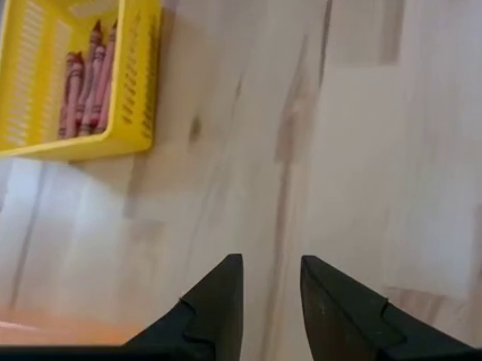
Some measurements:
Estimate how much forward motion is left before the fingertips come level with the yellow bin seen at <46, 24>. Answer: 9.1 in
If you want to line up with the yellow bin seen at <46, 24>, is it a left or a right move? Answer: left
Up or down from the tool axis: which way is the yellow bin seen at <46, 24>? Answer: up
